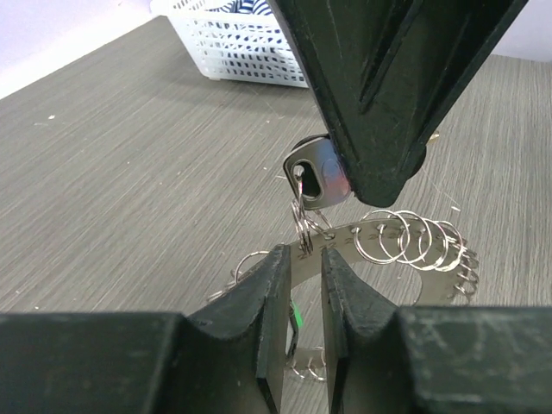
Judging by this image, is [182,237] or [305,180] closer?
[305,180]

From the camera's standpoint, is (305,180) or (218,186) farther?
(218,186)

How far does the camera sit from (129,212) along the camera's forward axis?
0.369 metres

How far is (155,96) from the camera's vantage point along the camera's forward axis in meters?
0.522

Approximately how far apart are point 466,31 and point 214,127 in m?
0.388

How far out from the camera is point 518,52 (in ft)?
1.788

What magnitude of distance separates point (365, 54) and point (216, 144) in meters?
0.350

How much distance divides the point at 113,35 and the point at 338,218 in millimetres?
583

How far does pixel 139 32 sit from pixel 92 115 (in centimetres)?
26.5

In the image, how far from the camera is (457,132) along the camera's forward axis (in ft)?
1.349

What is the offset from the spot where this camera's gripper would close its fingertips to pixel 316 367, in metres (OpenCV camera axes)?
(0.015, 0.085, 0.090)

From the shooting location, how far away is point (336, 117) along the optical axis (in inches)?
4.07

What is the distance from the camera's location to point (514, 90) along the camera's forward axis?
46.3 centimetres

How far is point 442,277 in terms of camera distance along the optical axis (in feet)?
0.523

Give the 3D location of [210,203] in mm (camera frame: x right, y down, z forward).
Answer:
(-62, -4, 368)

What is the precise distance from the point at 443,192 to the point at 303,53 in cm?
29.9

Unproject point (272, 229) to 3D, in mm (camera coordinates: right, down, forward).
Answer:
(-2, 21, 337)

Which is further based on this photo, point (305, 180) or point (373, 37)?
point (305, 180)

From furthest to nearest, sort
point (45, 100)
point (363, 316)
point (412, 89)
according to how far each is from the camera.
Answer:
point (45, 100)
point (412, 89)
point (363, 316)

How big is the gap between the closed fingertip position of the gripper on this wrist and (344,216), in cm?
19.7

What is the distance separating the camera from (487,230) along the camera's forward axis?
31.1cm

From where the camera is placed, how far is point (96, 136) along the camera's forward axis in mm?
465

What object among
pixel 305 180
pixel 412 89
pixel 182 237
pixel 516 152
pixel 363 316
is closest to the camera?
pixel 363 316

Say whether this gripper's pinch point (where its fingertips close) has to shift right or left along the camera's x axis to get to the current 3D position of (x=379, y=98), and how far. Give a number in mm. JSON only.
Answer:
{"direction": "right", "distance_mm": 17}

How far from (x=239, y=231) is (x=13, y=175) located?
10.62 inches

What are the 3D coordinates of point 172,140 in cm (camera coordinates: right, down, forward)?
(-11.8, -7.8, 44.6)

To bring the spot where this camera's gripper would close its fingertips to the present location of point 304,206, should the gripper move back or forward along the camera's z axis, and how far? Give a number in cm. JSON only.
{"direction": "back", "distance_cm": 2.1}
